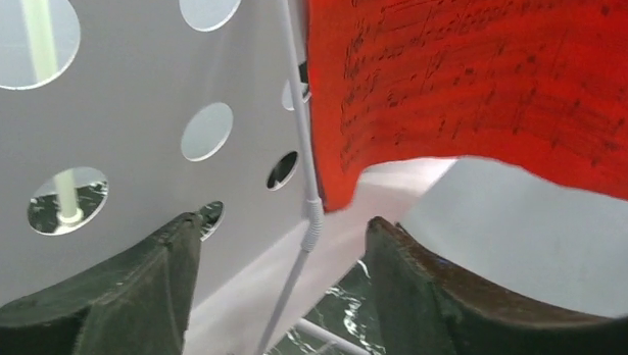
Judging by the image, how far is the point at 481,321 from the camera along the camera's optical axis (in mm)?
66

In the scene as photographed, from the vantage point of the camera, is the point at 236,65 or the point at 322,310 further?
the point at 322,310

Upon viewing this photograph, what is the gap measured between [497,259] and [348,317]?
0.949ft

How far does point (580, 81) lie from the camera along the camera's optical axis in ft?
0.697

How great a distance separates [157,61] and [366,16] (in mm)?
85

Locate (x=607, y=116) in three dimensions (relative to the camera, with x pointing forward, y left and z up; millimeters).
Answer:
(211, -136, 28)

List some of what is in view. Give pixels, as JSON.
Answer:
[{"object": "wire retainer", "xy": [306, 164]}]

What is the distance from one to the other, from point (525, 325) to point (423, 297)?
3.6cm

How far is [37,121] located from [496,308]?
0.303 ft

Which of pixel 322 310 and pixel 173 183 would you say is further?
pixel 322 310

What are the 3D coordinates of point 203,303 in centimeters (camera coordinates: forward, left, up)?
(19.5, 5.0, -5.6)

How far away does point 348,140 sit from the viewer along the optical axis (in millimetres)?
209

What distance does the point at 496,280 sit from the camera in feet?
2.667

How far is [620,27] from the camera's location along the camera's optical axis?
195mm

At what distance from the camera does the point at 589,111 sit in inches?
8.48

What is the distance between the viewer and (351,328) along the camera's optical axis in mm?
721

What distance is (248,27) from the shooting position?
120mm

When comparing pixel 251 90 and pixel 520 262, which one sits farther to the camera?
pixel 520 262
